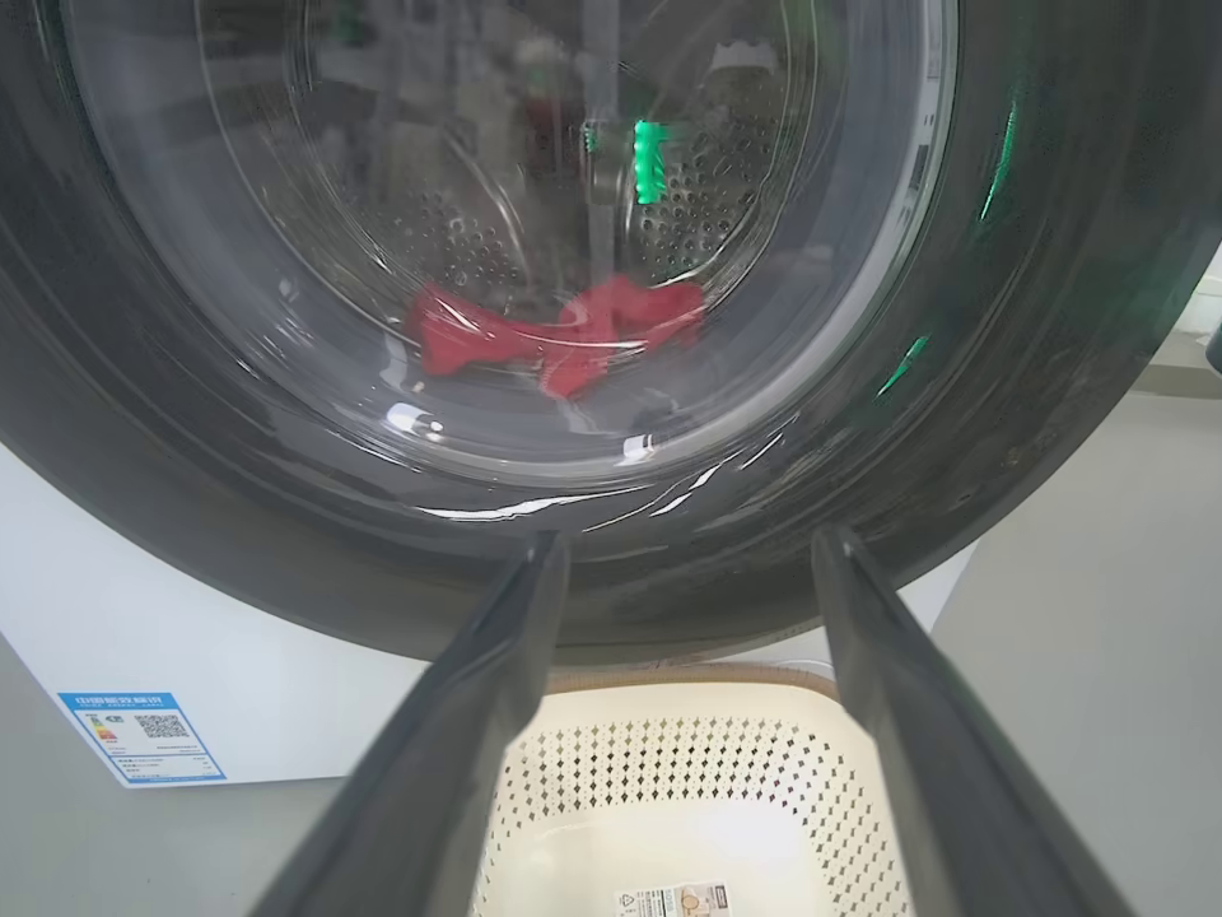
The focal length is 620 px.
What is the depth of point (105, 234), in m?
0.226
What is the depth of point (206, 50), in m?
0.242
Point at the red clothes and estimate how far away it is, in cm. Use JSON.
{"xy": [560, 331], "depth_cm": 35.0}
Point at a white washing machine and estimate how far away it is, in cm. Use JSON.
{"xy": [64, 599], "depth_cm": 31.2}
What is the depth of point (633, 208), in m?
0.323
